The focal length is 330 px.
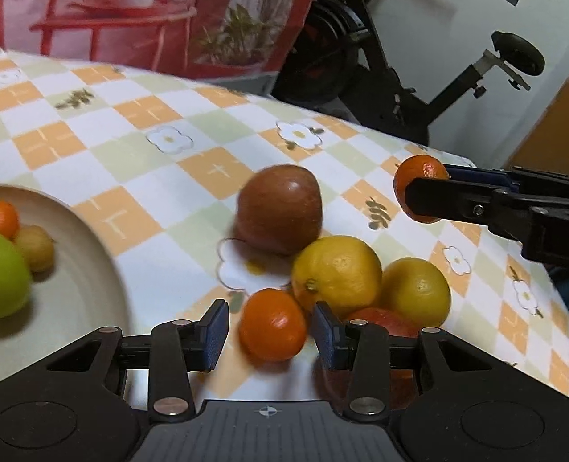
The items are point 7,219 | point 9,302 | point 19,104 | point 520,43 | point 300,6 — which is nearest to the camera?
point 9,302

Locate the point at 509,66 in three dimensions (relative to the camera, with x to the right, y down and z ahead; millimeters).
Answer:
(799, -571, 852)

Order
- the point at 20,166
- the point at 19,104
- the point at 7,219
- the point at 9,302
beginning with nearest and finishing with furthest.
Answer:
1. the point at 9,302
2. the point at 7,219
3. the point at 20,166
4. the point at 19,104

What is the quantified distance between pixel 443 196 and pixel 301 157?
22.2cm

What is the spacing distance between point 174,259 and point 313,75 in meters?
1.274

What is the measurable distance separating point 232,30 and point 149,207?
3.017 ft

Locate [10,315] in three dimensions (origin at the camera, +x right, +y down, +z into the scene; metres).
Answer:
(-0.153, 0.048, 0.133)

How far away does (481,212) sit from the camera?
0.427 ft

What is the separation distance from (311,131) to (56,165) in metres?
0.293

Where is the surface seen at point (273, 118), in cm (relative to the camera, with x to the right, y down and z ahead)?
(-1.2, -13.6, 38.5)

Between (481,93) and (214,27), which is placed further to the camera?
(481,93)

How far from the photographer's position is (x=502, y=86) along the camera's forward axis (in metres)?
1.061

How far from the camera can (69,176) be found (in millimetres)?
216

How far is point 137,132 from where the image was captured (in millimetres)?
276

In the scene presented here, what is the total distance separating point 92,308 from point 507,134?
4.970ft

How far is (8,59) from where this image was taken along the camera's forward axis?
28.3 cm

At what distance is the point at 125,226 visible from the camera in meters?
0.210

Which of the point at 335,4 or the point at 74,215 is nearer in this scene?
the point at 74,215

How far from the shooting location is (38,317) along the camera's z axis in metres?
0.142

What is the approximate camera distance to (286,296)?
16.6 centimetres

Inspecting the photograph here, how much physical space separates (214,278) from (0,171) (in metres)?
0.199

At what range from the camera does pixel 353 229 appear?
0.305m

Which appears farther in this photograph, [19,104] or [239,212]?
[19,104]
